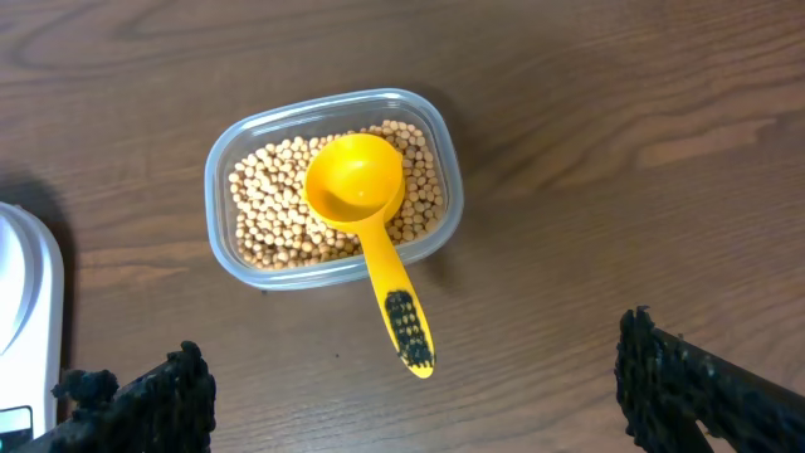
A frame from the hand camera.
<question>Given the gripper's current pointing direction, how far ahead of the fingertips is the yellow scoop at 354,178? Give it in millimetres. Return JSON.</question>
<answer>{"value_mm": 199}</answer>
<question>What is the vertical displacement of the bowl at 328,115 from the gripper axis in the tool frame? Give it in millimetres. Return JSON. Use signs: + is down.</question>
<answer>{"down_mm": -23}</answer>
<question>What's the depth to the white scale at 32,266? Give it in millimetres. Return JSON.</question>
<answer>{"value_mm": 296}</answer>
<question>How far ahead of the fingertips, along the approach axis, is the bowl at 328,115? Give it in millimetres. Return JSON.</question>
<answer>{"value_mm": 214}</answer>
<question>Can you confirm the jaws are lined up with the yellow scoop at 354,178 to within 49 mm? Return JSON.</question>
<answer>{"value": true}</answer>
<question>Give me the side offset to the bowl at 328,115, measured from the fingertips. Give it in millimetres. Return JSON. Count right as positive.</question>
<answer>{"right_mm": -49}</answer>
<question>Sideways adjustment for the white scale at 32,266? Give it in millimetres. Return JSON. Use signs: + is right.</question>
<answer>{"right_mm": -270}</answer>
